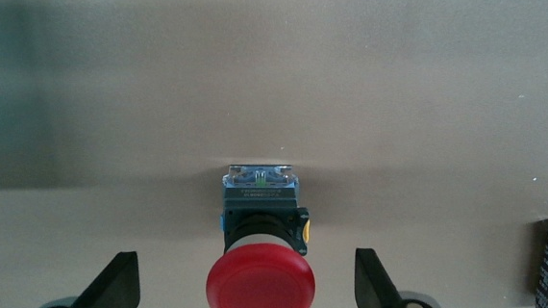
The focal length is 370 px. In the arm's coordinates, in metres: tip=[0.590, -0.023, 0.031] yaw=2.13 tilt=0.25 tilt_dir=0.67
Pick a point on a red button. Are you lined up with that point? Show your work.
Red button: pixel (261, 291)
Where the gripper would land: (248, 259)
Error right in the picture ≈ 0.005 m
Error up in the picture ≈ 0.006 m (measured in the arm's xy plane; from this camera angle, the point appears below the landing spot)
Picture right, in the arm's axes = (cos(yaw), sin(yaw)) = (cos(2.13), sin(2.13)) = (-0.531, 0.848)
Picture up, in the arm's axes = (-sin(yaw), cos(yaw)) = (-0.848, -0.531)
Move = error right × picture right + error up × picture up = 0.005 × (-0.531, 0.848) + 0.006 × (-0.848, -0.531) = (-0.008, 0.001) m
Target = tip + move = (0.590, -0.023) + (-0.008, 0.001) = (0.582, -0.022) m
Length of the move = √((-0.008)² + 0.001²) = 0.008 m
Lined up (within 0.02 m)? 0.008 < 0.02, so yes
